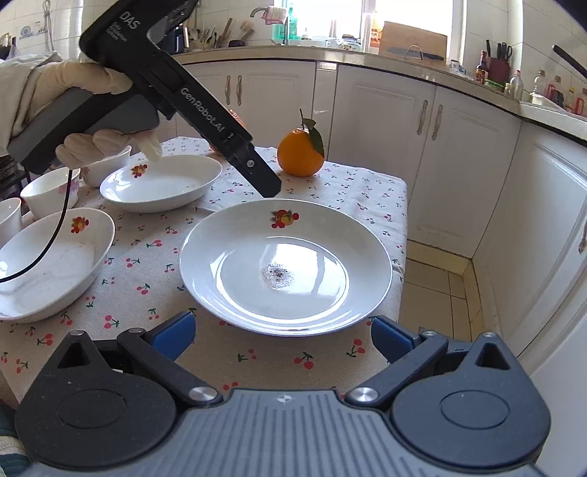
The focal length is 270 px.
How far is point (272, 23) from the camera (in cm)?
106.9
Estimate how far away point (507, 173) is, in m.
0.775
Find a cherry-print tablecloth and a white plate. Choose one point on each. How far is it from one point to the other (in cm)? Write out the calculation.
Cherry-print tablecloth: pixel (139, 253), depth ~ 25.7 cm
White plate: pixel (228, 257), depth ~ 25.8 cm
Gap across the image ~ 9.7 cm
Depth gap = 25.8 - 25.7 = 0.1 cm
Distance = sqrt(gap across the image**2 + depth gap**2) = sqrt(9.7**2 + 0.1**2) = 9.7 cm
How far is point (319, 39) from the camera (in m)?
1.197
